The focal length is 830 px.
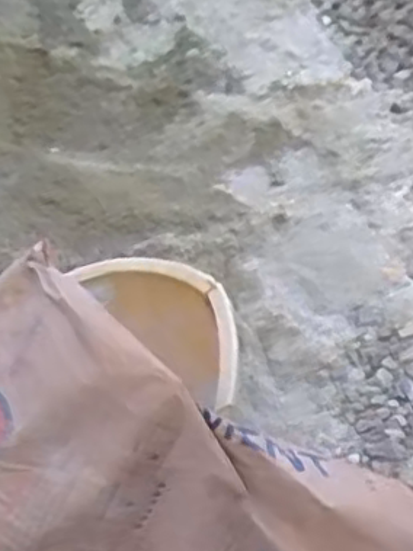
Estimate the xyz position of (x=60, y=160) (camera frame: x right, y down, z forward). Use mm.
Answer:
(-283, -222, 1600)

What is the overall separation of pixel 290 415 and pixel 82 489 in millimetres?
471

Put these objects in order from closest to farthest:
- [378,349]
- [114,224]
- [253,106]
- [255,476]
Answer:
1. [255,476]
2. [378,349]
3. [114,224]
4. [253,106]

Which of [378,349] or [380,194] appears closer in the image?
[378,349]

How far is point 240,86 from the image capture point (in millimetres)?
1662

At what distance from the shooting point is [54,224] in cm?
145.7

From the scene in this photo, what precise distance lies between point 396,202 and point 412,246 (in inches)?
3.62

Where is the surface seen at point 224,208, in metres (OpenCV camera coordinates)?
(0.031, -0.116, 1.459)

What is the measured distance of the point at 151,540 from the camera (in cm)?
88.0

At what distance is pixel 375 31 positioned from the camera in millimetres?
1782

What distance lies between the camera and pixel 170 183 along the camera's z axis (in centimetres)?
150.6

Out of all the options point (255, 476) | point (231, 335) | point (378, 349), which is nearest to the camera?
point (255, 476)

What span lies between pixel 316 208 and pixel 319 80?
0.380 meters

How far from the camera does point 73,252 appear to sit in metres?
1.430

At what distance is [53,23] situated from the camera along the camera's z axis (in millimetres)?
1829

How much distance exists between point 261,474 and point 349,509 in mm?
94

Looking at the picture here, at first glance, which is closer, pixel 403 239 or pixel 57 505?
pixel 57 505

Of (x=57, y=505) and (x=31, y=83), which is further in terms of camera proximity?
(x=31, y=83)

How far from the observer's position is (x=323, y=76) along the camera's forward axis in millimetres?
1722

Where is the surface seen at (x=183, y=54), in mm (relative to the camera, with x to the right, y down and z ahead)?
(-48, -460, 1754)

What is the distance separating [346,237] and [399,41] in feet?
1.850

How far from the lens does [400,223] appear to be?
142.6cm

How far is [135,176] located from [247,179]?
0.667ft
